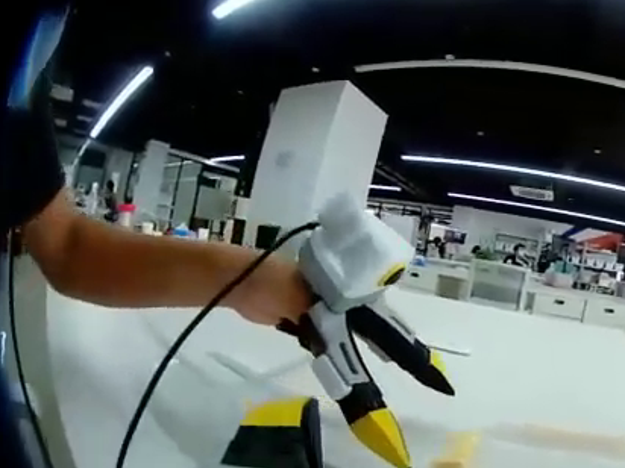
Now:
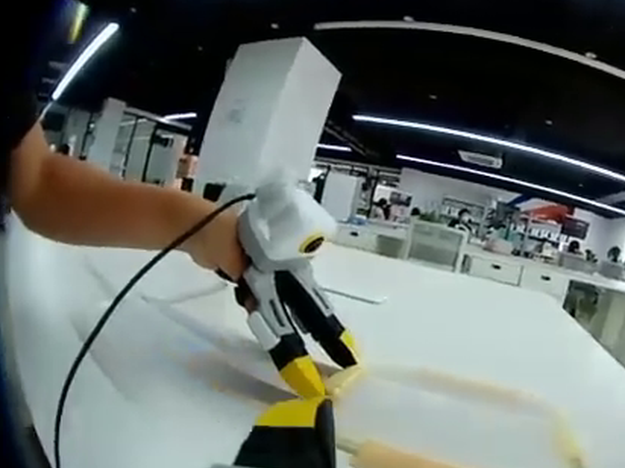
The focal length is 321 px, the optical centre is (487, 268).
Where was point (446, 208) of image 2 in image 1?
[501, 243]
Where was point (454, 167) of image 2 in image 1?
[505, 202]
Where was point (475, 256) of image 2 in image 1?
[537, 293]
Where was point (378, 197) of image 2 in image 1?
[433, 236]
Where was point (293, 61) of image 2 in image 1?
[338, 103]
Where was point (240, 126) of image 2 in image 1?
[289, 168]
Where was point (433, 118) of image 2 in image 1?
[481, 155]
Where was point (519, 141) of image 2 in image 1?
[569, 172]
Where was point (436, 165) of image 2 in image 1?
[487, 201]
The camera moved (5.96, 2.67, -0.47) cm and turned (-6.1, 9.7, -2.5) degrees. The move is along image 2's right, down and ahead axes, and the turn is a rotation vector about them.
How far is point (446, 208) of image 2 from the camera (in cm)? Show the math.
In image 1: (501, 243)
Lens distortion: small
Without the rotation = (501, 243) rotated by (6.1, -9.7, 2.5) degrees = (448, 207)
Parallax in x = 448 - 446 = 2 px, too small to triangulate
Estimated depth ≈ 505.9 cm
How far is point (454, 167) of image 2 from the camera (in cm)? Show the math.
In image 1: (505, 202)
Lens distortion: small
Without the rotation = (505, 202) rotated by (6.1, -9.7, 2.5) degrees = (454, 165)
Parallax in y = 165 - 167 = -2 px, too small to triangulate
Estimated depth ≈ 499.8 cm
